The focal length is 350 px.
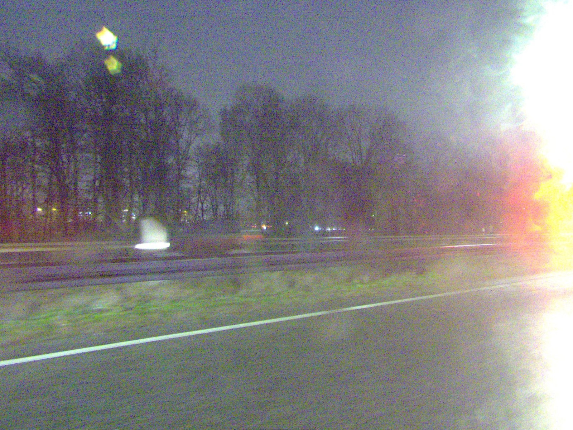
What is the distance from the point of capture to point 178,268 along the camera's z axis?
5.84 m

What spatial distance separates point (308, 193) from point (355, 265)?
2141 cm

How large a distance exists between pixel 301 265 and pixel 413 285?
240cm

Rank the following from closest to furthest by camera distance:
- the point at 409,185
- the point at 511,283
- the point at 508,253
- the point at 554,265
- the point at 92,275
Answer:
the point at 92,275, the point at 511,283, the point at 554,265, the point at 508,253, the point at 409,185

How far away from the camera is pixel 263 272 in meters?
7.09

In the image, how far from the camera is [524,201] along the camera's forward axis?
129 ft

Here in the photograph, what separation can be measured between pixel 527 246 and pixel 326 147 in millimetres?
15328

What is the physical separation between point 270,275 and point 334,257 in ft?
4.88

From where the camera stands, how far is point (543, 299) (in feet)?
21.2

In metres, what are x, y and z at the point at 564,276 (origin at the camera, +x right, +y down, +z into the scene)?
(7.19, 1.53, 9.20)

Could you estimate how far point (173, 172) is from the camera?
30.0 meters

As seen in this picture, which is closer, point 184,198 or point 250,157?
point 250,157

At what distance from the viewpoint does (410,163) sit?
2615 cm

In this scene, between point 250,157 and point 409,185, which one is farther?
point 409,185

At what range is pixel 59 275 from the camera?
4.97m

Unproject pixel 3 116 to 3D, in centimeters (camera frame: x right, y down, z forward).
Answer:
(-2366, -794, 2927)

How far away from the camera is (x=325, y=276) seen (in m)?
7.40

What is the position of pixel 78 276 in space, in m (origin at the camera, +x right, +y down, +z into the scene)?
(-3.01, 0.85, 5.05)

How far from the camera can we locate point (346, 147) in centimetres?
2595

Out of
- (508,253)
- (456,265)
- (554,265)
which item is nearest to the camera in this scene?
(456,265)

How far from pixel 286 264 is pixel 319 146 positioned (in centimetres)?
1987

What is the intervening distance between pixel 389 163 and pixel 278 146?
27.6ft

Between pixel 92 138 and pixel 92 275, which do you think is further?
pixel 92 138
